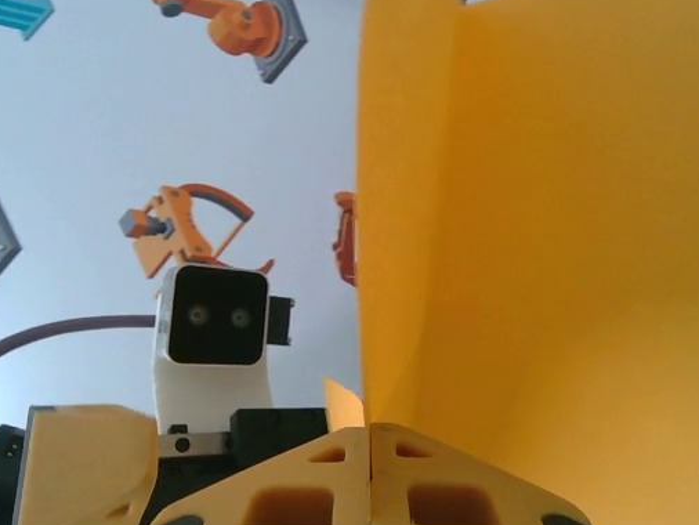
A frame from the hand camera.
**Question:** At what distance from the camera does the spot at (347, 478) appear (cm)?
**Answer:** roughly 7.3 cm

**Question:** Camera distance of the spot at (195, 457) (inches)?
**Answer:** roughly 8.5 in

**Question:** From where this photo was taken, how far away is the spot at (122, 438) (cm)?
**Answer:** roughly 13.2 cm

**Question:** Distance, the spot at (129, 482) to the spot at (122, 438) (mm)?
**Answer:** roughly 10 mm

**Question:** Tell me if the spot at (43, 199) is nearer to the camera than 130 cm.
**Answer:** yes

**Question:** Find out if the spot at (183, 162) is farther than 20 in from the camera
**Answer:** yes

